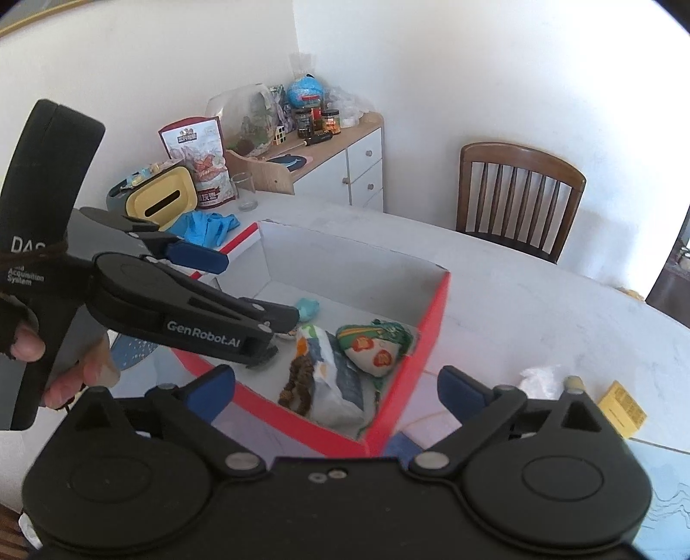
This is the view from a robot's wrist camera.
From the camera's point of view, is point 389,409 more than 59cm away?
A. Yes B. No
B
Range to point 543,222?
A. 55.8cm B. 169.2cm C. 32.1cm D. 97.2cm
D
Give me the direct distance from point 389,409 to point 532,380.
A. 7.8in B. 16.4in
A
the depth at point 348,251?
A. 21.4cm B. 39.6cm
B
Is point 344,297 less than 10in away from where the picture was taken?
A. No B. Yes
A
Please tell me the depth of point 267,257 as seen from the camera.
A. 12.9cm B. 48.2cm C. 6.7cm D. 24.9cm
B
